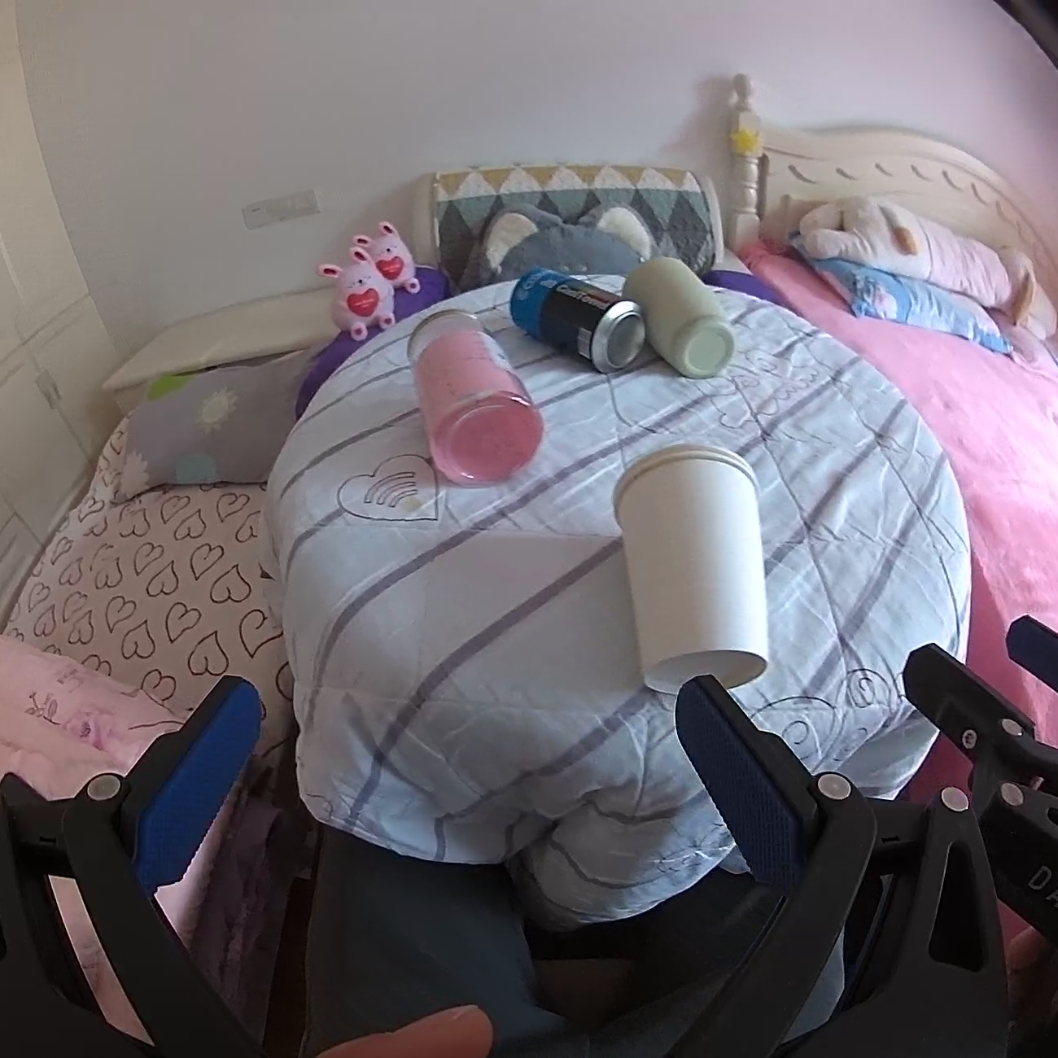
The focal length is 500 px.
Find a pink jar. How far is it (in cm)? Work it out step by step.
Pixel: (483, 420)
Endpoints: (421, 408), (521, 383)
Size in pixels = √((521 − 421)² + (408 − 383)²) = 103 px
True size ≈ 6.1 cm
Distance from the camera = focal length × true size ÷ size in pixels = 500 × 6.1 ÷ 103 = 29.6 cm
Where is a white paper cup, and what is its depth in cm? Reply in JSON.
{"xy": [686, 504], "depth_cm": 19.3}
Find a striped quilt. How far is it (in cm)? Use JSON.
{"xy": [478, 714], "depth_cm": 21.8}
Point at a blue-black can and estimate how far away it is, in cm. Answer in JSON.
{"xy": [559, 310], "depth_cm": 37.4}
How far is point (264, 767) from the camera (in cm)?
62.7
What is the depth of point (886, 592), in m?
0.204
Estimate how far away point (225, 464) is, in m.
1.040
